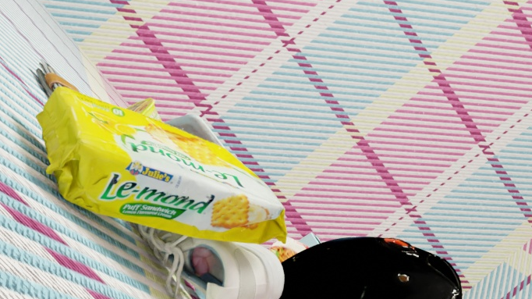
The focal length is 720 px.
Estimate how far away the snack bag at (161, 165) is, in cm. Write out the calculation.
Edge pixels: (42, 136), (283, 218)
Real size ≈ 25.0 cm
Apparent size = sqrt((283 - 42)^2 + (218 - 136)^2) = 255 px
Distance = focal length * real size / apparent size = 720 * 25.0 / 255 = 70.6 cm
